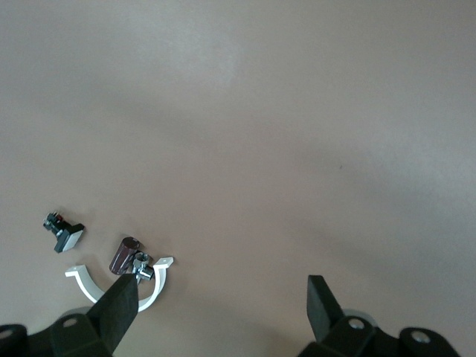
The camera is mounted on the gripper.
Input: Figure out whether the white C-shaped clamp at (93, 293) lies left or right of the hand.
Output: left
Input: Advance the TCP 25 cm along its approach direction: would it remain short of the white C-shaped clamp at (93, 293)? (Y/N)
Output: Y
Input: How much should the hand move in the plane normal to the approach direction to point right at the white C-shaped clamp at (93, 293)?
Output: left by 25.3 cm, down by 16.7 cm
